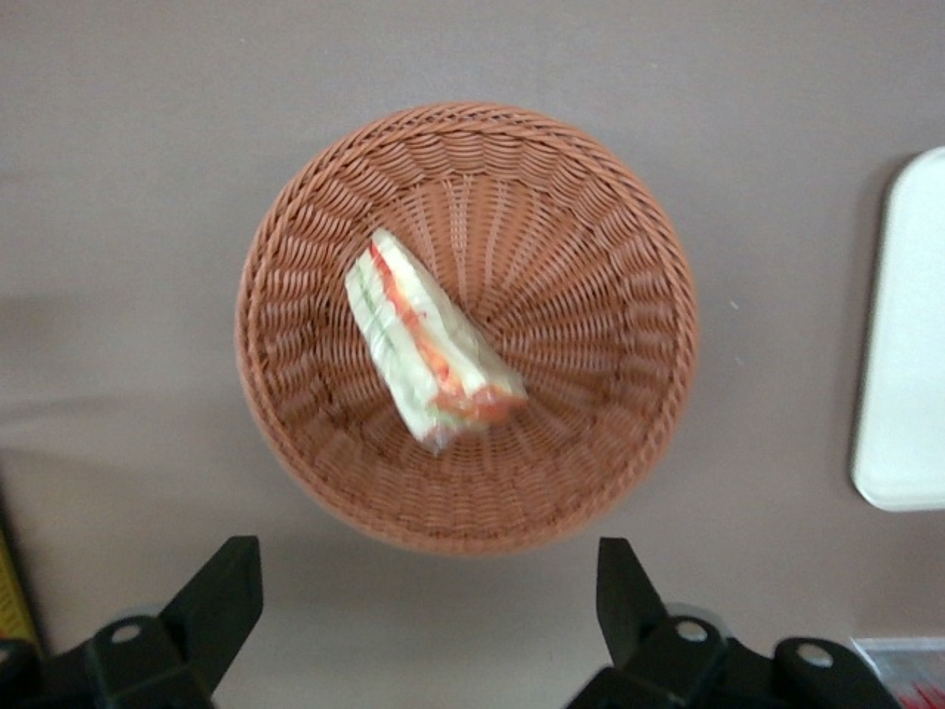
(1) depth from camera for the wicker basket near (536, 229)
(in millimetres)
Solution: 385 mm
(2) How much should the claw move across and up or down to aim at the wicker basket, in millimetres?
Solution: right 54 mm, then up 103 mm
